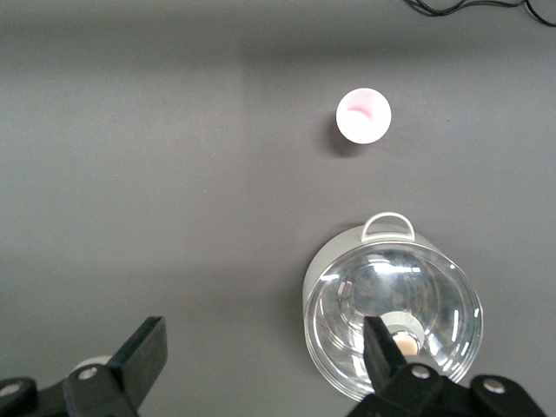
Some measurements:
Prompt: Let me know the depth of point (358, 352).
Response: 54.7 centimetres

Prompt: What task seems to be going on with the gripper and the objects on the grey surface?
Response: Possibly handling a pot's lid

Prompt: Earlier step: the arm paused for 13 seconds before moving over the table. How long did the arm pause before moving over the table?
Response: 13 seconds

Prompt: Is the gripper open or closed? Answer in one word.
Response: Open

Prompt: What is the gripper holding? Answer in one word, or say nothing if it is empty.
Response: Nothing

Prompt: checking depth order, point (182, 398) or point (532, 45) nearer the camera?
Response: point (532, 45)

